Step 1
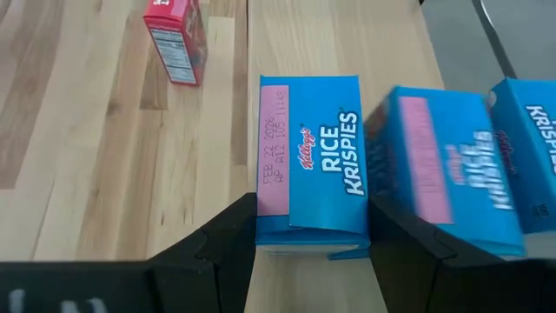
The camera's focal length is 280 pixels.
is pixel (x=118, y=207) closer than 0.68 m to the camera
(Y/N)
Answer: Y
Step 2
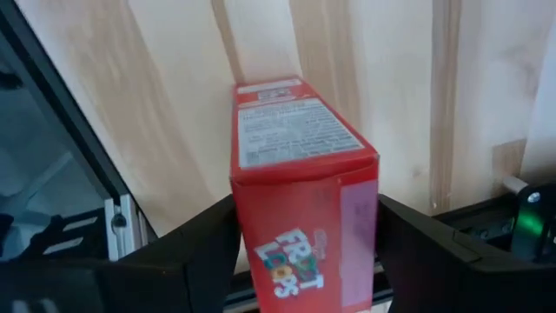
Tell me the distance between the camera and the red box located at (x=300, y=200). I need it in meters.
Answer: ~0.079 m
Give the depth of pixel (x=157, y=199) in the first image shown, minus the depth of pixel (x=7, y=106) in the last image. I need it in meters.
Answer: 0.196 m
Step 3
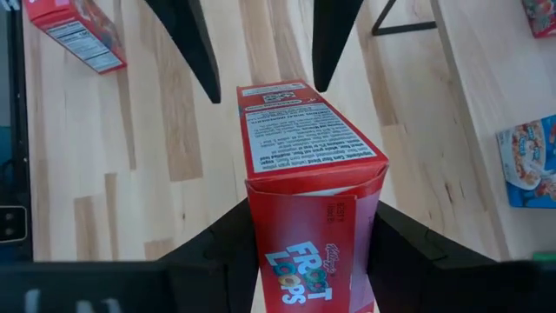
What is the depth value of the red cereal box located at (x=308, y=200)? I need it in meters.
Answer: ~0.077 m
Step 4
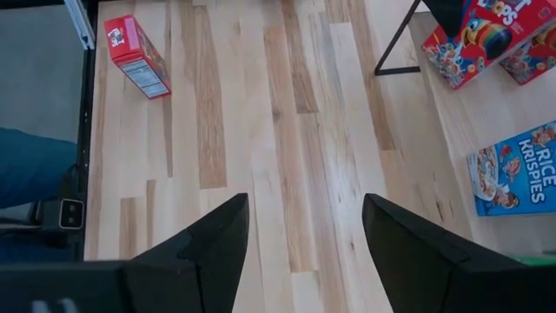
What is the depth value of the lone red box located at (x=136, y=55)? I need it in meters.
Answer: ~0.400 m
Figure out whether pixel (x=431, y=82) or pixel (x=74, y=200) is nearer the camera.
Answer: pixel (x=431, y=82)
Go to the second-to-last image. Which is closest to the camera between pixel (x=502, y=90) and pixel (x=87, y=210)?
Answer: pixel (x=502, y=90)
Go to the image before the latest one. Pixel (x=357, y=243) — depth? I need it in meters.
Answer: ~0.084 m
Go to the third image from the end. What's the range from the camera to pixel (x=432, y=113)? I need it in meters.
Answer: ~0.211 m
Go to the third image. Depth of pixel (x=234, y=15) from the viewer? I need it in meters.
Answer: ~0.436 m
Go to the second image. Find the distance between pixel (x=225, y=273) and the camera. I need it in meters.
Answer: ~0.089 m
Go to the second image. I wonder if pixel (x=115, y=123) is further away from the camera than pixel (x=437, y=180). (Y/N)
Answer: N
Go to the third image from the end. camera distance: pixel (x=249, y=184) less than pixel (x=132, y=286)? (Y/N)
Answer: N
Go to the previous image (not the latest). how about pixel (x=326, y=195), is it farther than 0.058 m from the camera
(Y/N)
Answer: Y
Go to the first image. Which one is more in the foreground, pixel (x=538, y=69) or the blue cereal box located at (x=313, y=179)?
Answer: the blue cereal box located at (x=313, y=179)
